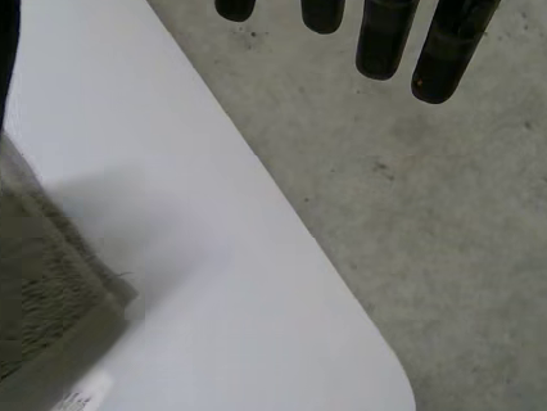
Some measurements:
How much distance lies between pixel (x=212, y=103) and pixel (x=443, y=253), point to point?
(1) 30.6 cm
(2) 142.1 cm
(3) 65.9 cm
=> 1
distance from camera to pixel (x=212, y=103)?
(1) 23.1 cm
(2) 36.3 cm
(3) 57.1 cm
(4) 89.9 cm
=> 3
What distance separates pixel (x=461, y=85) from the camera?
(1) 93.8 cm
(2) 295.8 cm
(3) 166.5 cm
(4) 52.8 cm
=> 4
Please report the distance between the lens and pixel (x=365, y=288).
(1) 268.1 cm
(2) 127.4 cm
(3) 60.5 cm
=> 3
Is the gap between the camera and pixel (x=464, y=152) smaller than 100 cm?
(1) Yes
(2) No
=> 1
Pixel (x=443, y=253) — depth?
(1) 57.5 cm
(2) 122.4 cm
=> 1
Pixel (x=249, y=75) is how far from the camera?
(1) 217.8 cm
(2) 57.6 cm
(3) 112.0 cm
(4) 423.4 cm
=> 2
In this picture, how far from the camera is pixel (x=530, y=256)?
(1) 12.4 cm
(2) 55.3 cm
(3) 26.2 cm
(4) 116.9 cm
=> 2
